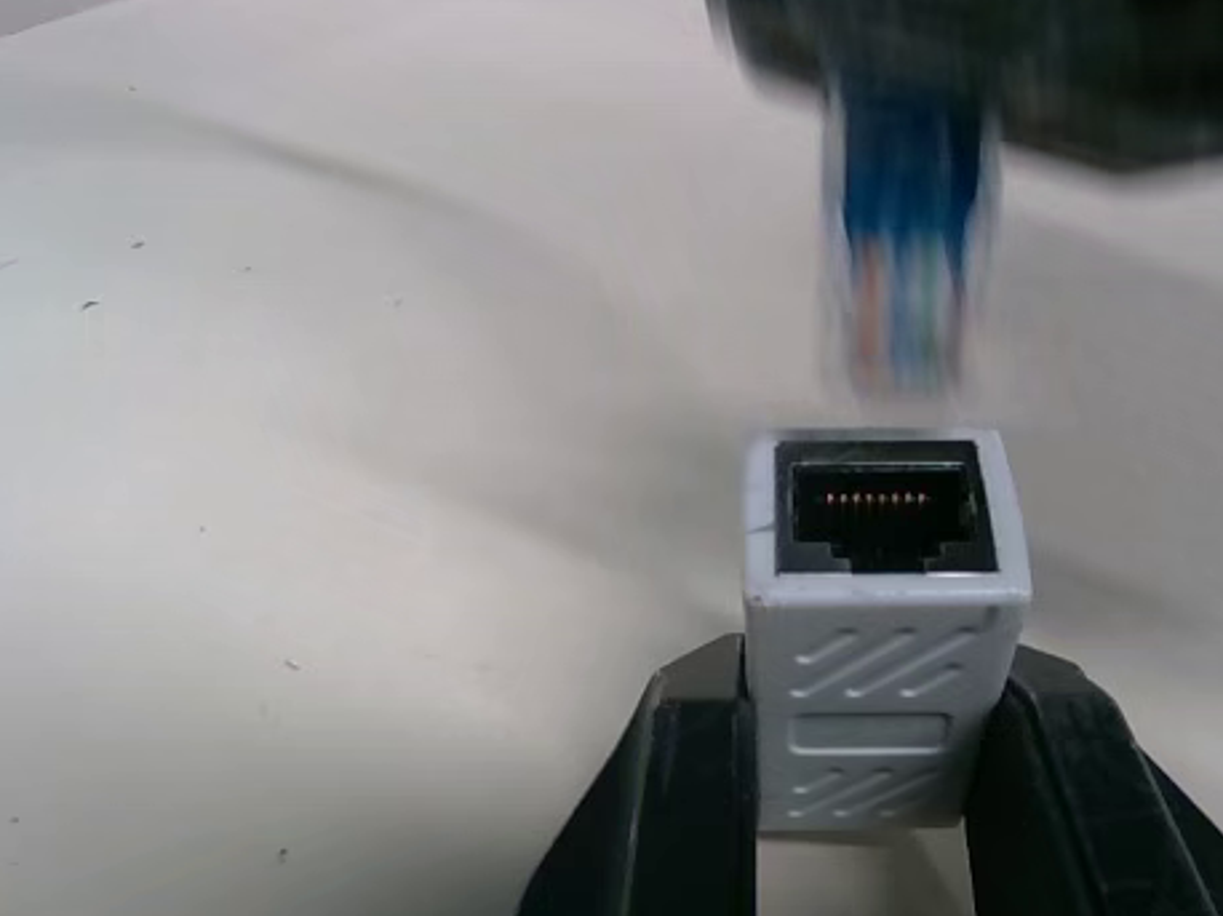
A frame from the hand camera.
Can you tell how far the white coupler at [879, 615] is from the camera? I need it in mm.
78 millimeters
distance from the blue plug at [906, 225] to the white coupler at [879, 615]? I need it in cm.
2.8 centimeters
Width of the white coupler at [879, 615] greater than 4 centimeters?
nope
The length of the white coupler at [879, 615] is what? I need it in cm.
3.6 centimeters
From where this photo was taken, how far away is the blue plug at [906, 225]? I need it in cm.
7.4 centimeters
